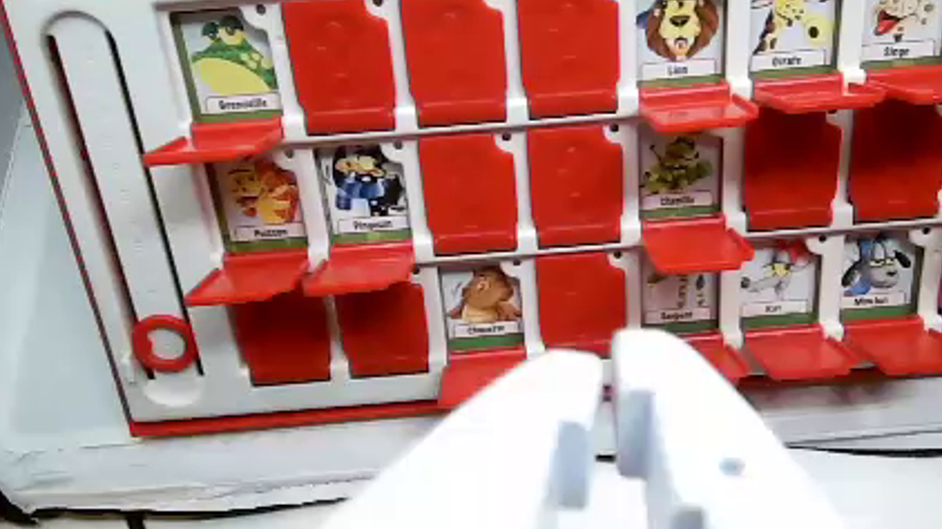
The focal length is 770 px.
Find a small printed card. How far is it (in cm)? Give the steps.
Pixel: (679, 10)
Opposite edges: (639, 31), (724, 31)
Size in the image = 724 - 639 = 85 px
Real size ≈ 2.4 cm
Depth = focal length * real size / size in the image = 770 * 2.4 / 85 = 21.7 cm
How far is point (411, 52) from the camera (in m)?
0.22
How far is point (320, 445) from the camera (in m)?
0.26
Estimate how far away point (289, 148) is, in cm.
22.8
